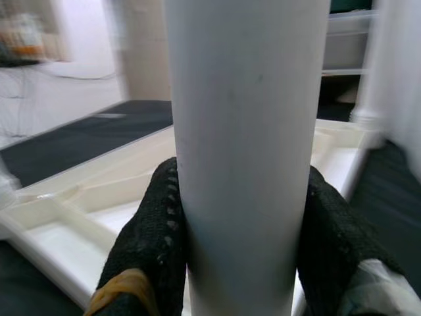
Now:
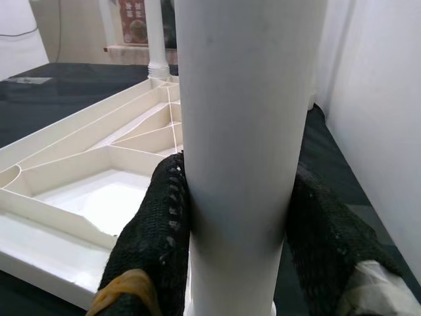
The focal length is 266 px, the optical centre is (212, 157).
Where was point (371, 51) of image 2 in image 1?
out of view
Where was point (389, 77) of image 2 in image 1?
out of view
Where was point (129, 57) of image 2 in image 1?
hidden
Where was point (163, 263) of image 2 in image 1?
on the gripper
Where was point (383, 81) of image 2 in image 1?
out of view
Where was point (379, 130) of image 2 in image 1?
out of view
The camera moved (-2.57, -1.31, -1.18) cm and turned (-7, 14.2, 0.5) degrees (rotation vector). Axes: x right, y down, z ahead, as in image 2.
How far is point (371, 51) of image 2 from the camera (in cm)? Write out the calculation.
Same point in image 1: out of view, so can't triangulate
Estimated depth ≈ 41.9 cm
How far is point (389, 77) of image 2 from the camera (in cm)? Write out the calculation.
Same point in image 1: out of view, so can't triangulate
Estimated depth ≈ 36.7 cm
